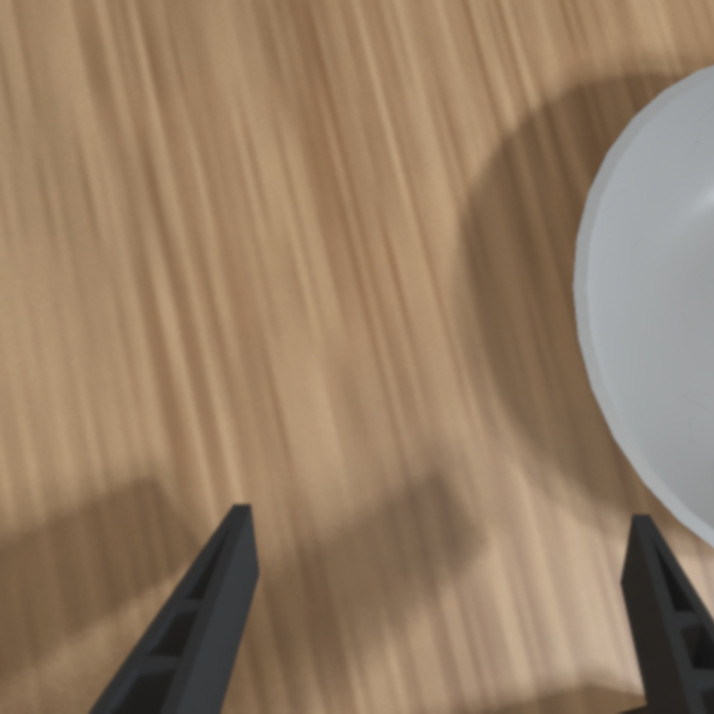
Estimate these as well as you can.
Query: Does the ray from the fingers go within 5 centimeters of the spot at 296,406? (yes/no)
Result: Yes.
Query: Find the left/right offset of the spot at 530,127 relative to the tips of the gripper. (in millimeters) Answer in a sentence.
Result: Seen from the wrist camera, the spot at 530,127 is offset from the fingertips by 21 millimeters right.
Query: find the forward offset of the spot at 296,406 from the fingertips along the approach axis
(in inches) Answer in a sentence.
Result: In the gripper's forward direction, the gap from the tips to the spot at 296,406 measures 1.3 inches.
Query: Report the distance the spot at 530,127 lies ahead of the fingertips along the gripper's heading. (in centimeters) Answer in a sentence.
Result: Projected onto the approach axis, the distance from the fingertips to the spot at 530,127 comes to 9.1 centimeters.
